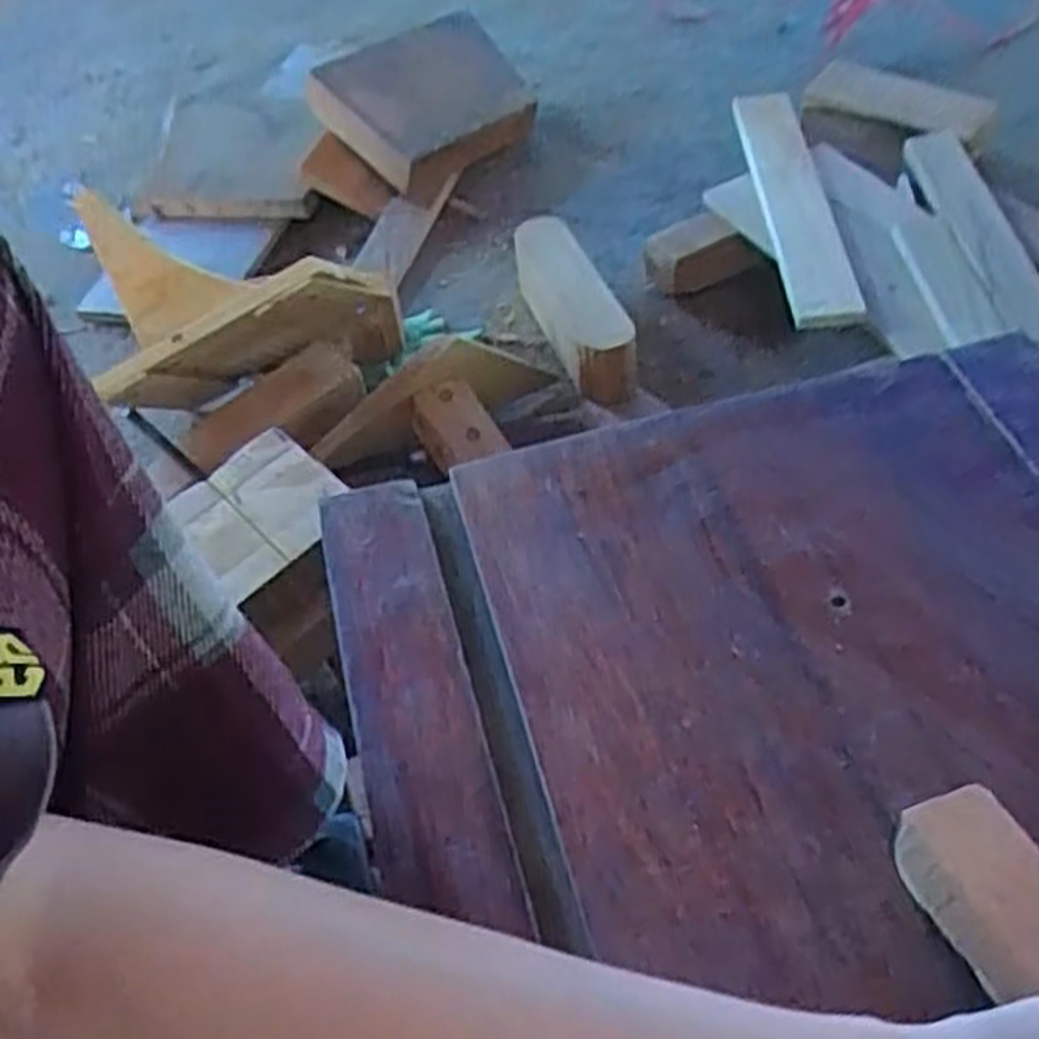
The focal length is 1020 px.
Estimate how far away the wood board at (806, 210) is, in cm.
88.8
